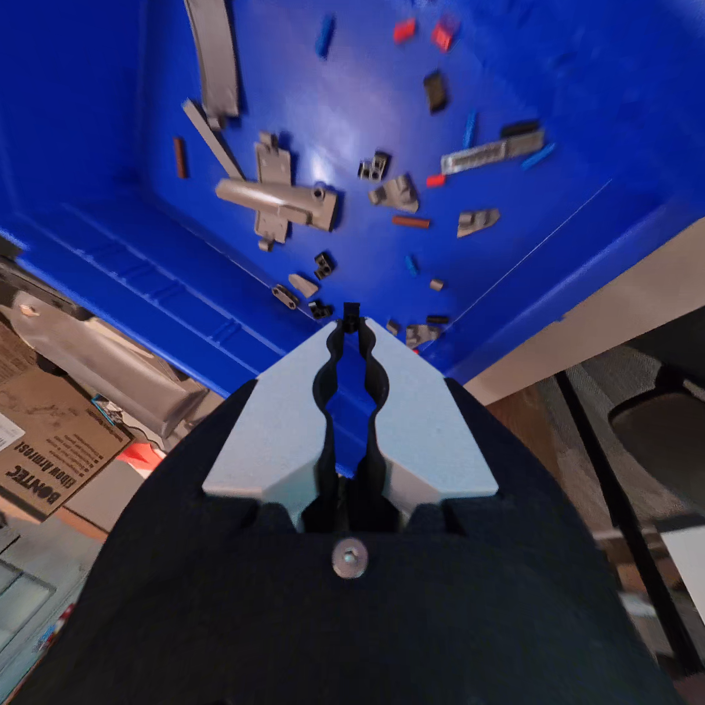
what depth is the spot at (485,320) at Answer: The depth is 18.5 centimeters.
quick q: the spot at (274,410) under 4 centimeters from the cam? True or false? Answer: false
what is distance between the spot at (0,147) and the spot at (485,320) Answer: approx 28.3 centimeters
